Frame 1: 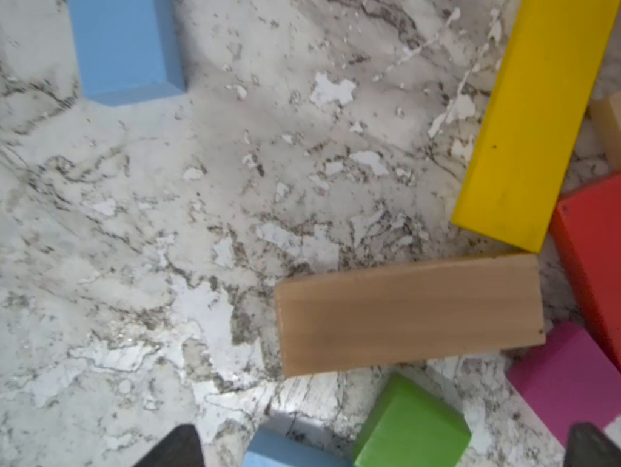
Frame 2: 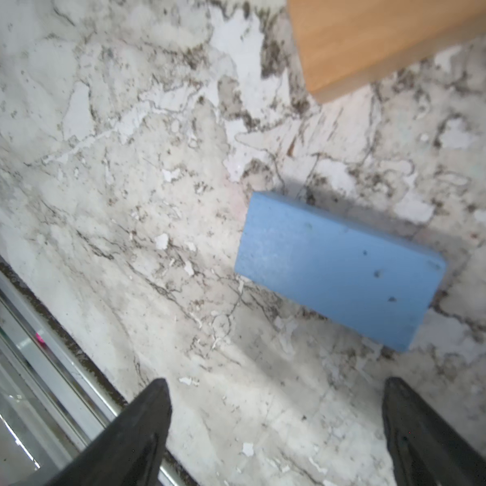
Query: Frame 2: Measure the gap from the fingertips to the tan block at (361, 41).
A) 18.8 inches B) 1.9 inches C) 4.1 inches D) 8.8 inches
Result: C)
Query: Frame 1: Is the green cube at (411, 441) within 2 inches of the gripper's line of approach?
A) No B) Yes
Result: B)
